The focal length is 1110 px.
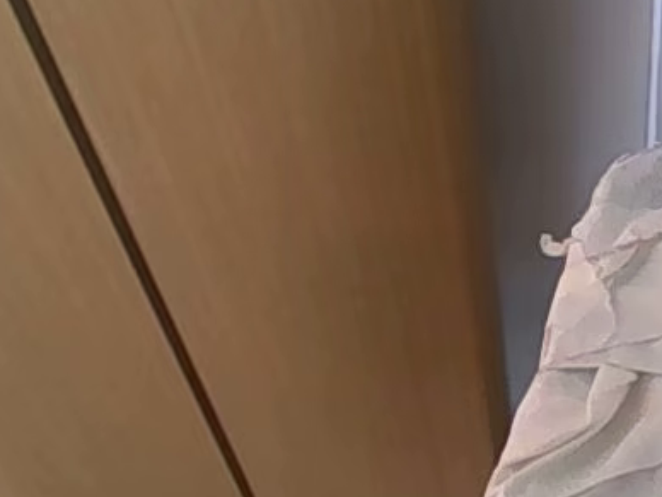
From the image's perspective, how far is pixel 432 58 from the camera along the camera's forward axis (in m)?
0.405

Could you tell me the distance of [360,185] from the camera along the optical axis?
465 millimetres

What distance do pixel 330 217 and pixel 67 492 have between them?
345 mm

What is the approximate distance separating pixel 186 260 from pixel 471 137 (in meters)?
0.159

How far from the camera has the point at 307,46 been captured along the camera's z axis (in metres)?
0.416

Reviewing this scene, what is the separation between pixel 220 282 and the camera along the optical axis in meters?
0.540

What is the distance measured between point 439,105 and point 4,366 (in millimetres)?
323

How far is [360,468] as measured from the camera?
2.108 ft

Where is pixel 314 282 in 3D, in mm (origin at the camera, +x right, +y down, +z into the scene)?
(-5, 16, 523)

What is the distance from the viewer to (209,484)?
0.694 meters

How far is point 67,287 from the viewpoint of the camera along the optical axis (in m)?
0.569

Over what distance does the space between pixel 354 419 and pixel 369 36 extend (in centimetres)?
26.0

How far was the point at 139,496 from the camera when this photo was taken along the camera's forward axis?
72.4 cm

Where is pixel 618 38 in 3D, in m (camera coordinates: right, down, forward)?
(0.136, -0.100, 0.516)

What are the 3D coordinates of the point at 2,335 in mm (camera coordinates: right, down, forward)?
(-162, 44, 615)

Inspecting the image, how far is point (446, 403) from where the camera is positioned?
1.882 ft

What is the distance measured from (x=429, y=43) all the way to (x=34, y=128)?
0.177 metres

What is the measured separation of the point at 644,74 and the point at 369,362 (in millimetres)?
197
